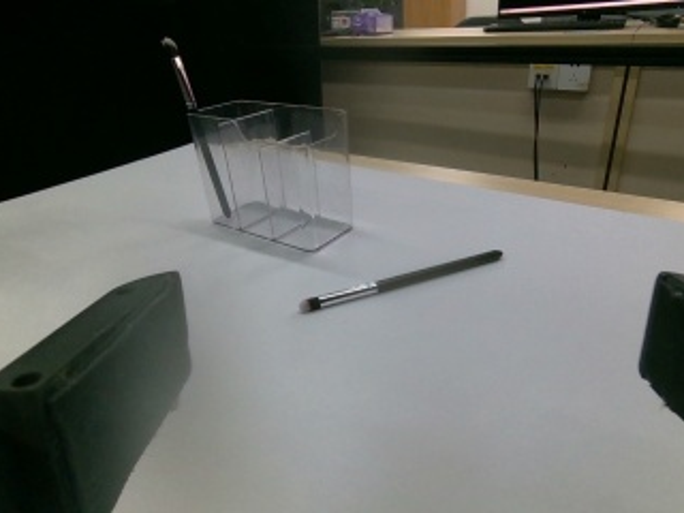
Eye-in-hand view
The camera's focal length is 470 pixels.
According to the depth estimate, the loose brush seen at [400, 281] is 31.4 cm from the camera.
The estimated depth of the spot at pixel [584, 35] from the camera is 117.1 cm.
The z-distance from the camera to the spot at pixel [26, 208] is 51.7 cm.
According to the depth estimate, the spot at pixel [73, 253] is 40.6 cm from the camera.
